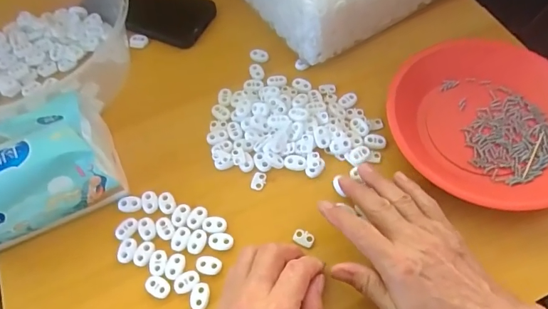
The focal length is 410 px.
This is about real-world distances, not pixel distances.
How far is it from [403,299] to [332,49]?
270 millimetres

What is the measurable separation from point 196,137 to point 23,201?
0.165 metres

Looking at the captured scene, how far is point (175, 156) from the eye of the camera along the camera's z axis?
41.5 cm

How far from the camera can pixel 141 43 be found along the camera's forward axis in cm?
49.2

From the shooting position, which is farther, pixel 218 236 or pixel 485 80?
pixel 485 80

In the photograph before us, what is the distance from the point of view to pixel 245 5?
511 millimetres

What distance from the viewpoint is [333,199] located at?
1.287 ft

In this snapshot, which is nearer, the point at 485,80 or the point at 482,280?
the point at 482,280

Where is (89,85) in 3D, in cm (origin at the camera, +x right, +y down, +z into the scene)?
(-20.9, -7.8, 45.9)

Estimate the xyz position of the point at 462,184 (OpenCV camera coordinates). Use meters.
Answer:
(0.175, 0.028, 0.379)

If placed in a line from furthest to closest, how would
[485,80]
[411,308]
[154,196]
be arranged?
[485,80], [154,196], [411,308]

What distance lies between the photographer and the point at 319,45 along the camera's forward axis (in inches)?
16.81

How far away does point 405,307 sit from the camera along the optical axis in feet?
0.973

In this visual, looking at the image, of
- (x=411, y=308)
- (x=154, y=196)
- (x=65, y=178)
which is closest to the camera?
(x=411, y=308)

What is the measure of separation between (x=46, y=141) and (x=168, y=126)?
0.124m

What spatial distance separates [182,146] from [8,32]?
0.271m

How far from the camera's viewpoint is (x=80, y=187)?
14.21 inches

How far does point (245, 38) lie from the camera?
0.492 meters

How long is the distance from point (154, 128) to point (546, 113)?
16.04 inches

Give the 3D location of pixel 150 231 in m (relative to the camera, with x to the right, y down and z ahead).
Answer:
(-0.115, 0.071, 0.377)

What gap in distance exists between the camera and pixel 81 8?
0.506m

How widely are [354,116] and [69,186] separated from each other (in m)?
0.283

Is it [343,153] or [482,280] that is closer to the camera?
[482,280]
